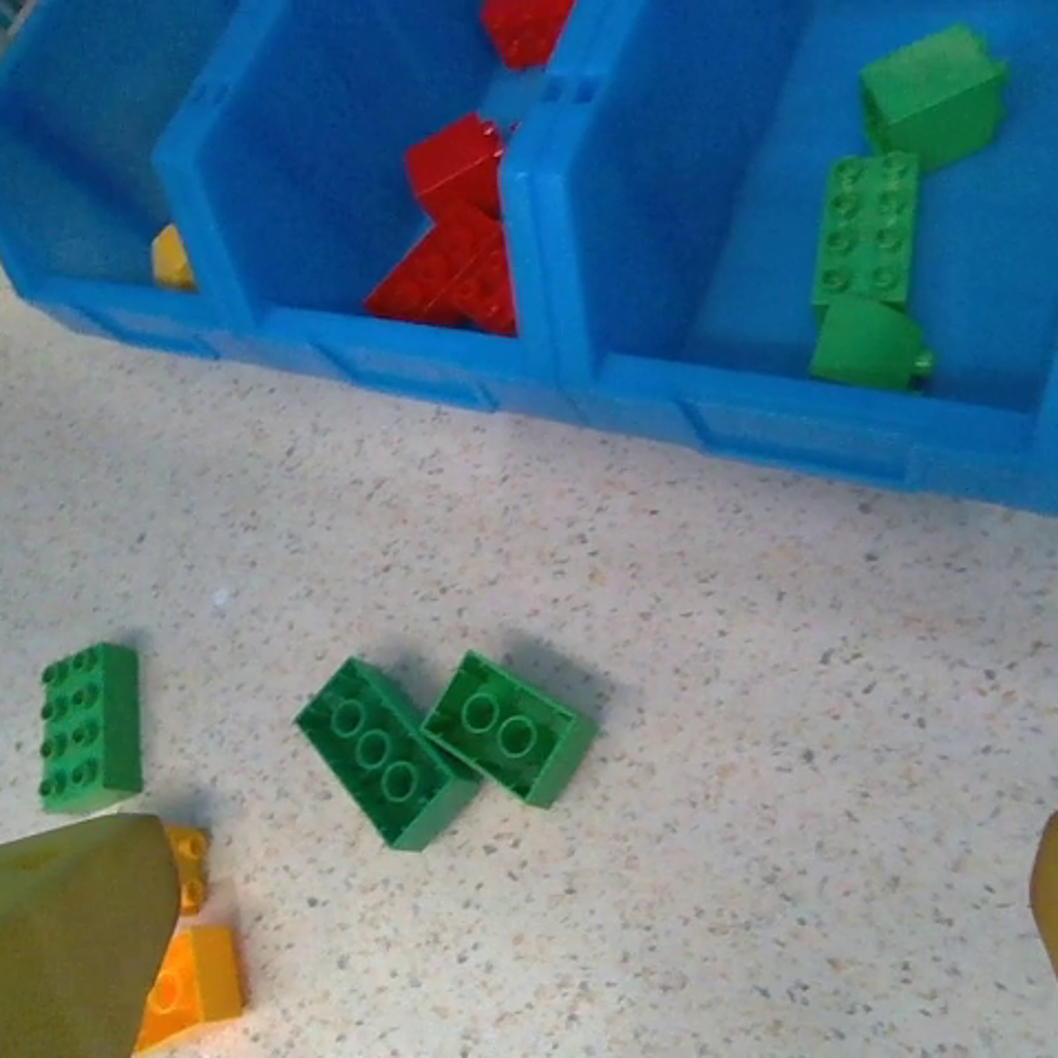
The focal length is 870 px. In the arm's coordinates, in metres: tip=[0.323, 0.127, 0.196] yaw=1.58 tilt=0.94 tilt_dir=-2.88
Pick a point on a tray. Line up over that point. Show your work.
Tray: at (807, 429)
Spot straight below the gripper: (806, 906)
Gap right in the image ≈ 0.020 m
Gap up in the image ≈ 0.128 m
Image right, in the arm's axes = (cos(yaw), sin(yaw)) = (cos(1.58), sin(1.58)) = (-0.009, 1.000)
Image up, in the arm's axes = (-sin(yaw), cos(yaw)) = (-1.000, -0.009)
Move = gap right × image right + gap up × image up = 0.020 × (-0.009, 1.000) + 0.128 × (-1.000, -0.009) = (-0.128, 0.019) m
Target = tip + move = (0.323, 0.127) + (-0.128, 0.019) = (0.195, 0.146) m
Length of the move = √((-0.128)² + 0.019²) = 0.129 m
Already lined up (within 0.02 m)? 0.129 ≥ 0.02, so no
